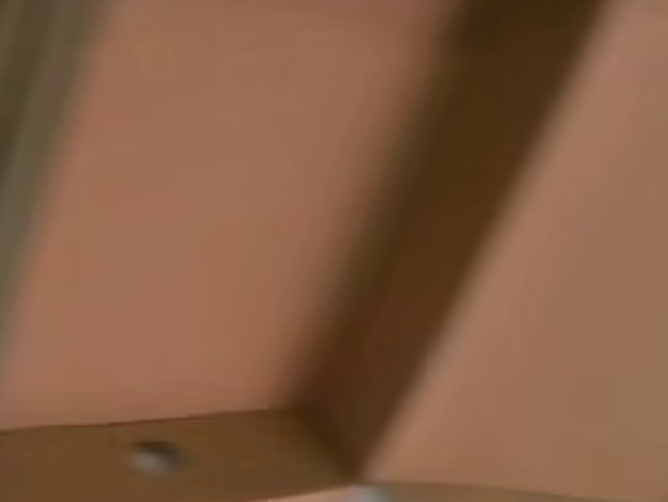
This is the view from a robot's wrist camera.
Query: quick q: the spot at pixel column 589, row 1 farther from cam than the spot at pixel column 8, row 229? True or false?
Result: True.
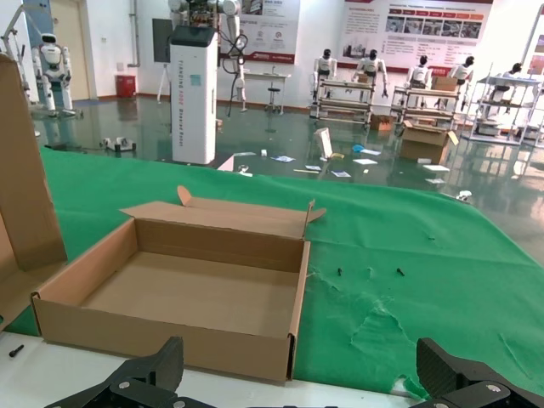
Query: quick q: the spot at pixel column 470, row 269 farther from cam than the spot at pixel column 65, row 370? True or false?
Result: True.
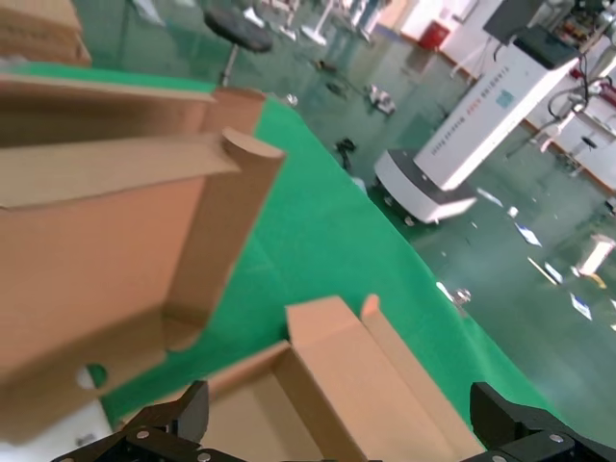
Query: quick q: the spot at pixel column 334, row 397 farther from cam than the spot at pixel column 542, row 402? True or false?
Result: False.
